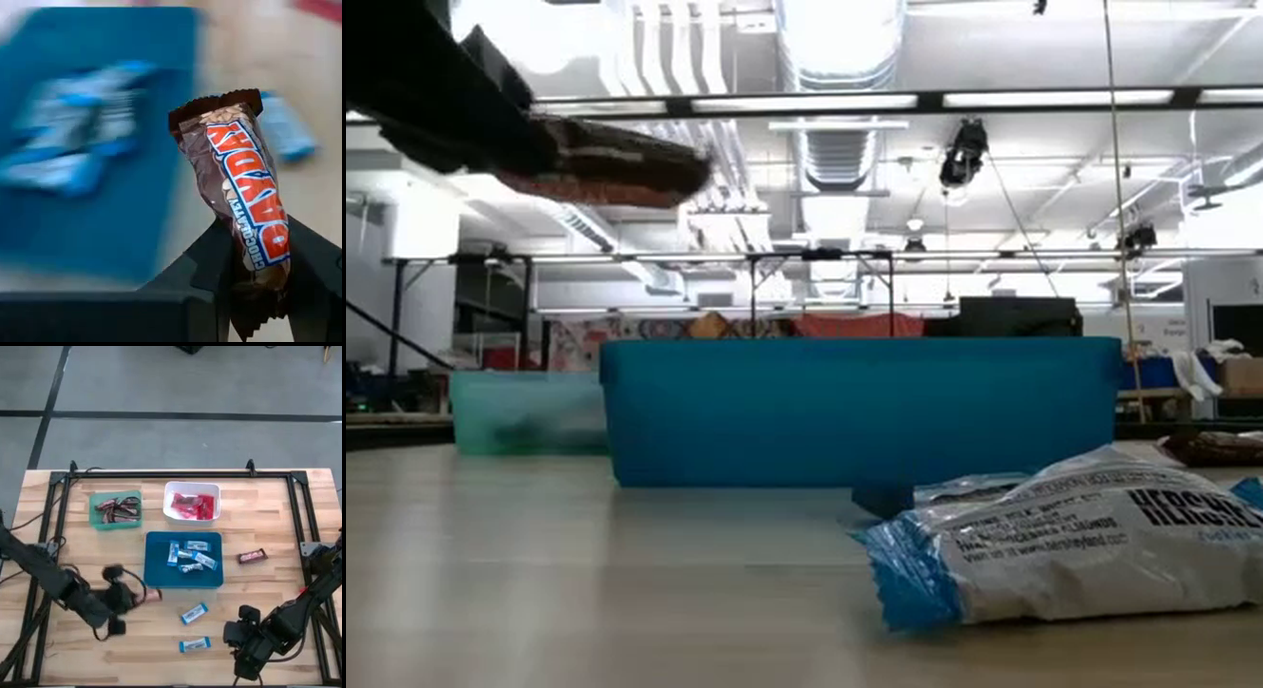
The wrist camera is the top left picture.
Hey, which is nearer the camera, the spot at (236, 81) or the spot at (187, 145)?
Answer:
The spot at (187, 145)
Estimate the real-world distance between the spot at (167, 141) and the dark brown wrapped candy bar seen at (240, 205). Use m.
Answer:
0.220 meters
Can you tell if the spot at (277, 301) is closer to the camera than the spot at (277, 84)? (yes/no)
Answer:
Yes
How far into the scene is the dark brown wrapped candy bar seen at (240, 205), counting from the camera in m?
Answer:
0.081 meters
How far back from the lens is the spot at (167, 141) in m?
Answer:
0.296 meters
Report the point-to-point distance between the spot at (277, 84) and the spot at (277, 301). Use m.
Answer:
0.279 meters
